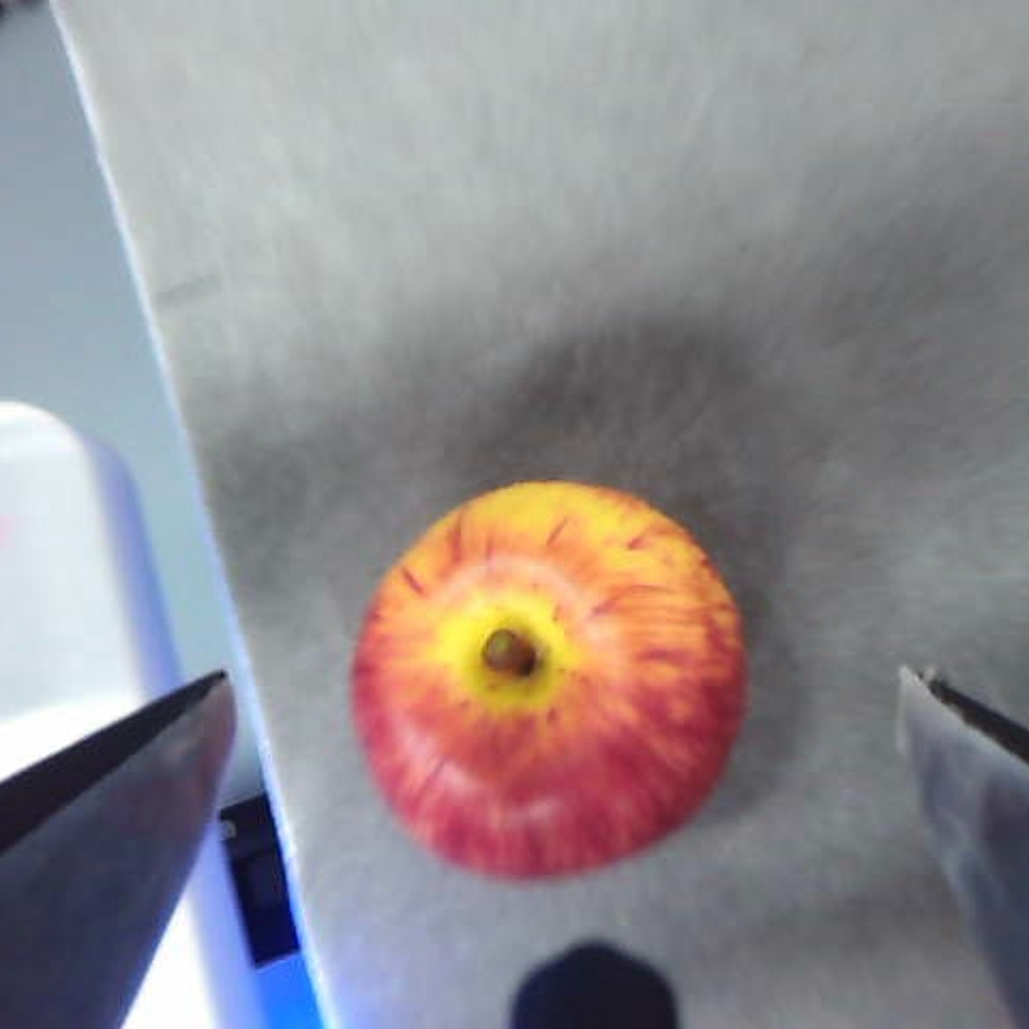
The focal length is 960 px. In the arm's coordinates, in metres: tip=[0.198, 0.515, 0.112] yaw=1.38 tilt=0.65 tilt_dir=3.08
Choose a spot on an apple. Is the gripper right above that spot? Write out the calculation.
Apple: at (549, 678)
Going straight down, the gripper lands at: (590, 708)
Offset right in the image ≈ -0.007 m
Offset up in the image ≈ 0.005 m
Image right, in the arm's axes = (cos(yaw), sin(yaw)) = (cos(1.38), sin(1.38)) = (0.190, 0.982)
Image up, in the arm's axes = (-sin(yaw), cos(yaw)) = (-0.982, 0.190)
Move = offset right · image right + offset up · image up = -0.007 · (0.190, 0.982) + 0.005 · (-0.982, 0.190) = (-0.006, -0.006) m
Goal = tip + move = (0.198, 0.515) + (-0.006, -0.006) = (0.192, 0.509) m
Length of the move = √((-0.006)² + (-0.006)²) = 0.008 m
Lined up (within 0.02 m)? 0.008 < 0.02, so yes
